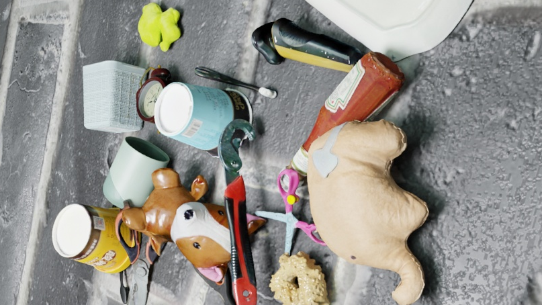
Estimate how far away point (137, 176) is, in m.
1.00
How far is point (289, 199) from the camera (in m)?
0.83
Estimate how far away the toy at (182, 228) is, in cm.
92.5
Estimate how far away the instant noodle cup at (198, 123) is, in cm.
92.4
